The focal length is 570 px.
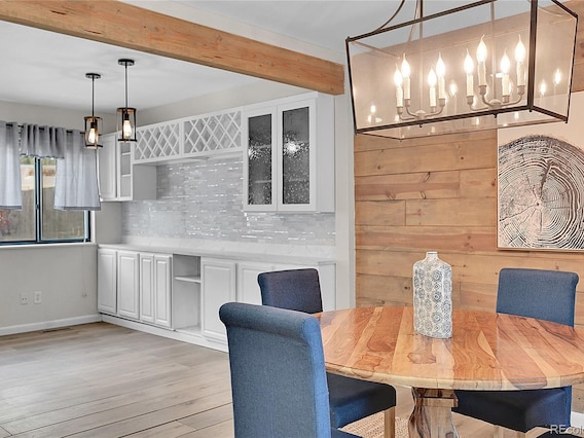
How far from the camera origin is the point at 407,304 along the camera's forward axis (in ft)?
13.6

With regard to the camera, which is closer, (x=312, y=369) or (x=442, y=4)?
(x=312, y=369)

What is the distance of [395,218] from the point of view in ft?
13.9

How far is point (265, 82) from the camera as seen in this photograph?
5.15 m

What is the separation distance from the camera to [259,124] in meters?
4.80

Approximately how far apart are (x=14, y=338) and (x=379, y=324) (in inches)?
186

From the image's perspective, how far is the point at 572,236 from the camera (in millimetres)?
3313

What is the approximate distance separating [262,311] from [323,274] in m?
2.85

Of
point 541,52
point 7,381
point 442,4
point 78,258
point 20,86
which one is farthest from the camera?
point 78,258

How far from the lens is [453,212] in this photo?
3.88 metres

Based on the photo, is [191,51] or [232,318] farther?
[191,51]

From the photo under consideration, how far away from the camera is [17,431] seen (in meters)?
3.27

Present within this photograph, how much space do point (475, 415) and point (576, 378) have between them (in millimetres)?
840

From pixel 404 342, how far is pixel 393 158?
239cm

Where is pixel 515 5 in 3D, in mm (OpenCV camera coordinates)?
(946, -903, 2402)

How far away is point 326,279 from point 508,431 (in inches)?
68.2

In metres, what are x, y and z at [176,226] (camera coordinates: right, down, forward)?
(-1.28, 0.09, 6.24)

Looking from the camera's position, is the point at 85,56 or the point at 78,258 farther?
the point at 78,258

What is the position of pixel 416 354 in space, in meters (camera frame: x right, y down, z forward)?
(0.42, 0.45, 1.90)

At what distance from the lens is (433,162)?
399cm

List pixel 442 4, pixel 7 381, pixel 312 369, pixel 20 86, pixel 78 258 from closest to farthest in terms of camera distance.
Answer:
pixel 312 369 → pixel 442 4 → pixel 7 381 → pixel 20 86 → pixel 78 258

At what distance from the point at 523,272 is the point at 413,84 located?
1.20m

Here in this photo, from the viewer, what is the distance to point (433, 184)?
3996 millimetres
